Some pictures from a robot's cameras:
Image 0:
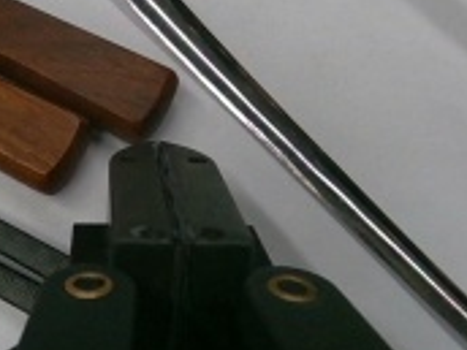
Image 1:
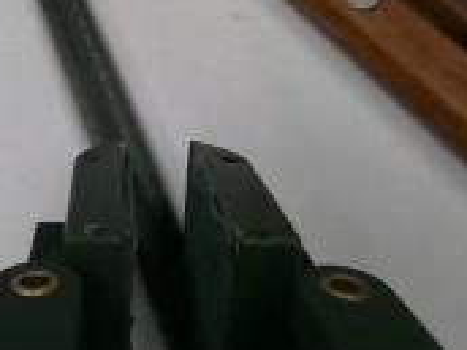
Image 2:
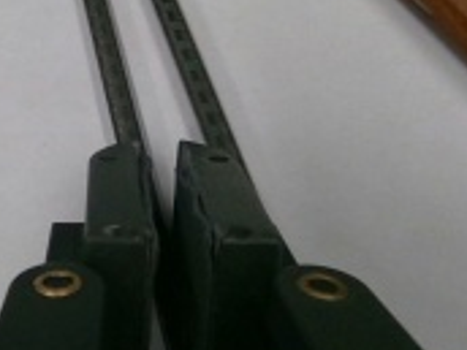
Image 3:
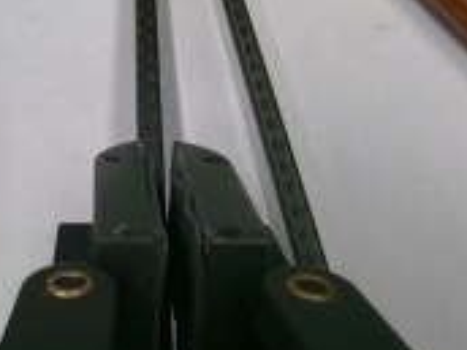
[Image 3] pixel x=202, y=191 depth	3.3 inches
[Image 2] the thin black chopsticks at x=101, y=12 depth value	4.8 inches
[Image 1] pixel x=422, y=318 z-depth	4.7 inches
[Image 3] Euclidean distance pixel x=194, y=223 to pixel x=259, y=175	2.1 inches
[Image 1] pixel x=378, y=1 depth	5.2 inches
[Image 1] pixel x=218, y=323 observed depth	2.9 inches
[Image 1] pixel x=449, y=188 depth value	5.2 inches
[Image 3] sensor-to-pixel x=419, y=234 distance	5.1 inches
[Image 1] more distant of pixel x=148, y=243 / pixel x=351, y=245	pixel x=351, y=245
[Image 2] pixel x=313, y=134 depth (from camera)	4.8 inches
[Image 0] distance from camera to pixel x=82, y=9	4.9 inches
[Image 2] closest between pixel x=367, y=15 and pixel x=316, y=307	pixel x=316, y=307
